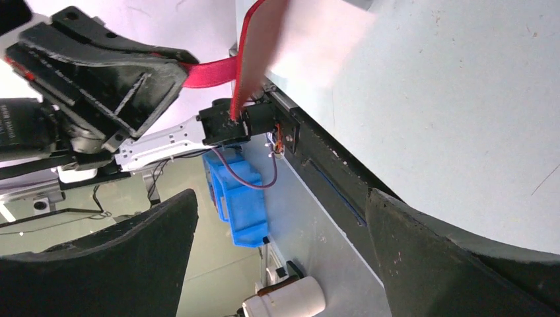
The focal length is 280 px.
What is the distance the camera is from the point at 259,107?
1.868 ft

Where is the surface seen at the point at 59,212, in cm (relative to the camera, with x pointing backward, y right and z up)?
(-81.2, -64.5, -15.1)

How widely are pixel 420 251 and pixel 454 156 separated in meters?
0.203

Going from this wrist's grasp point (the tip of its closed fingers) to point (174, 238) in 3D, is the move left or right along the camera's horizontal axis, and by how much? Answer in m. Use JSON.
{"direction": "left", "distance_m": 0.043}

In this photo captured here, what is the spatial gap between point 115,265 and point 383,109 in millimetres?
306

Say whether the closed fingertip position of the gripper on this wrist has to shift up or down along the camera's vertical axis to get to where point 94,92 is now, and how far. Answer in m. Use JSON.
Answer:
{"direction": "up", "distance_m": 0.068}

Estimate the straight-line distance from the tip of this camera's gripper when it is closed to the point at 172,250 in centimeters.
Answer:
6.0

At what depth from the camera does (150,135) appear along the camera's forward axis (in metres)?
0.547

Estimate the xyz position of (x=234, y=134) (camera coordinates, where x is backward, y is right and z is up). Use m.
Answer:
(-0.531, -0.089, 0.048)

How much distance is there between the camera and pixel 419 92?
27.3 cm

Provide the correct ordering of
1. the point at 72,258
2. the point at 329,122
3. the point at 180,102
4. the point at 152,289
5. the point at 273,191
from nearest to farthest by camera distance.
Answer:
the point at 72,258 < the point at 152,289 < the point at 329,122 < the point at 273,191 < the point at 180,102

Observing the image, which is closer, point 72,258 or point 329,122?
point 72,258

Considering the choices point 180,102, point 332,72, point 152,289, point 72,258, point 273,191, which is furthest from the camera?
point 180,102

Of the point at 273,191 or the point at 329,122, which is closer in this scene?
the point at 329,122

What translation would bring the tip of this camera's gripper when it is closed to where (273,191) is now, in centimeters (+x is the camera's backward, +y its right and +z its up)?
(-59.0, -2.2, -6.4)

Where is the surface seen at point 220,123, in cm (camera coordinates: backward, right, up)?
(-52.3, -11.3, 6.6)

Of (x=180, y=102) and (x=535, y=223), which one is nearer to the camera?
(x=535, y=223)

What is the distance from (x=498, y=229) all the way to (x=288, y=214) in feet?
1.572

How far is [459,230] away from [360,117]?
28.5cm

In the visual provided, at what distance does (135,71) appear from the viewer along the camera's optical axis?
20.0cm

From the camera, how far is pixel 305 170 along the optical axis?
531mm

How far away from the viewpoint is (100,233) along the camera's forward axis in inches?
3.40

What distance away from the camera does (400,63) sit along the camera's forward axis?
11.16 inches

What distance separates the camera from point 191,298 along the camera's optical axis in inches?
67.82

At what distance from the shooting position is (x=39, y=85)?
0.210 meters

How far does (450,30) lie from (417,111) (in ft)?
0.252

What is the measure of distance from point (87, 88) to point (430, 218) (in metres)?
0.242
